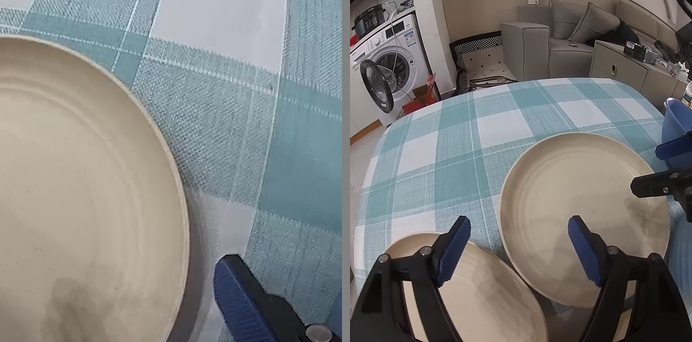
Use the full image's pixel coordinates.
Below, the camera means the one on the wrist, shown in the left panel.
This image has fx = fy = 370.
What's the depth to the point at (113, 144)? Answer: The camera is separated from the point at (113, 144) by 172 millimetres.
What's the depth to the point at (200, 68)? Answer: The camera is separated from the point at (200, 68) by 192 millimetres.
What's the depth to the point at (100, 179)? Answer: The camera is separated from the point at (100, 179) by 174 millimetres.
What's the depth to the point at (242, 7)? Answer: The camera is separated from the point at (242, 7) by 205 millimetres.
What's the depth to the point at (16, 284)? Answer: The camera is separated from the point at (16, 284) by 159 millimetres.
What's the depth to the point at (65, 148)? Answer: The camera is separated from the point at (65, 148) by 173 millimetres.
